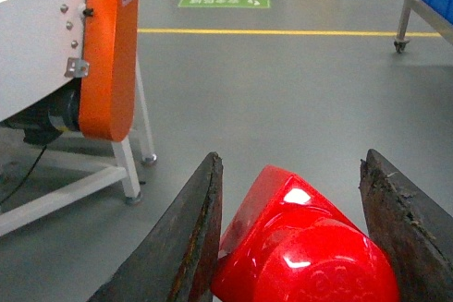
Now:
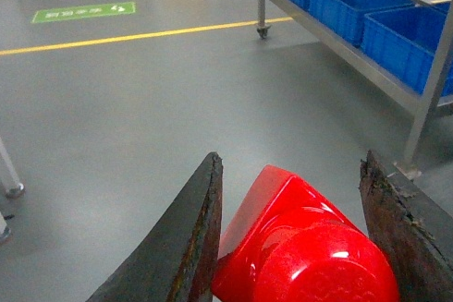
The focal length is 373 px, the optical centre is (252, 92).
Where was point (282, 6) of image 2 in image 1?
[431, 21]
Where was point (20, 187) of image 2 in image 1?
[154, 158]
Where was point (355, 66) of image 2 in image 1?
out of view
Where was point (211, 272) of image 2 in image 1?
on the gripper
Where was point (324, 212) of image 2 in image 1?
on the gripper
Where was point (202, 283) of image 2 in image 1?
on the gripper
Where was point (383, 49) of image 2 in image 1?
out of view
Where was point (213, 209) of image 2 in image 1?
on the gripper
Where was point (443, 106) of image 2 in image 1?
out of view
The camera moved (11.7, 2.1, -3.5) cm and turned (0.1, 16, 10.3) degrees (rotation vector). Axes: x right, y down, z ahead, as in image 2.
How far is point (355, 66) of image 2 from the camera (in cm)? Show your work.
In image 1: out of view, so can't triangulate
Estimated depth ≈ 154.0 cm
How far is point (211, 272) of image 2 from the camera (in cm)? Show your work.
In image 1: it moves with the camera, so can't triangulate
Estimated depth ≈ 8.2 cm
